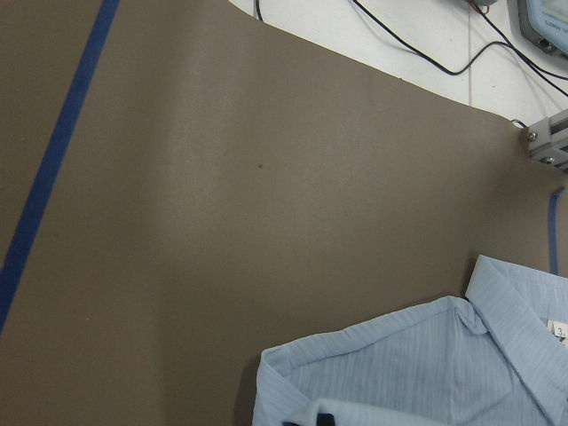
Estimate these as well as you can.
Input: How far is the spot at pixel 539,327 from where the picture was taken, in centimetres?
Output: 33.2
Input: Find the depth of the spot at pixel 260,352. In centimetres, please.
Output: 24.9
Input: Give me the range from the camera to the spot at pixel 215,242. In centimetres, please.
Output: 25.6
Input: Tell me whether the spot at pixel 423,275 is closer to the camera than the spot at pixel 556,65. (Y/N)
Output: Y.
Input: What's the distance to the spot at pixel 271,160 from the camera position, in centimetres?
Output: 28.6
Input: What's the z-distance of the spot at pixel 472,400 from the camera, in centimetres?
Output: 29.4
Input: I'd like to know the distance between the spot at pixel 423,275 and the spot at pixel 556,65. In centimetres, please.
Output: 52.6
